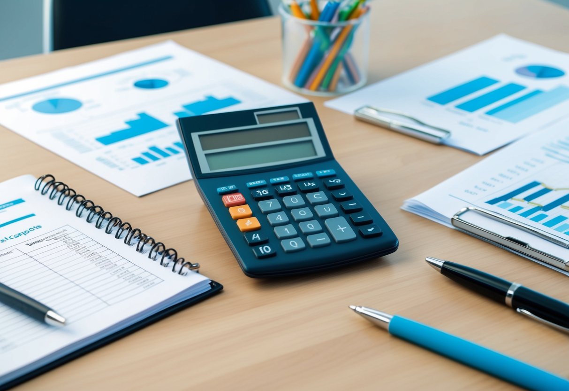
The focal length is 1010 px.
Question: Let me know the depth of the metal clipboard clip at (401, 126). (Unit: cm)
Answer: 87.5

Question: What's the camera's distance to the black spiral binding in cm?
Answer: 70.2

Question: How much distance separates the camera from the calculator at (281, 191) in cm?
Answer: 71.1

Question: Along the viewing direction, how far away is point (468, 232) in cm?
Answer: 71.7

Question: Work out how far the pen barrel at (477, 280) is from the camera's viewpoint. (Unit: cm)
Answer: 65.0

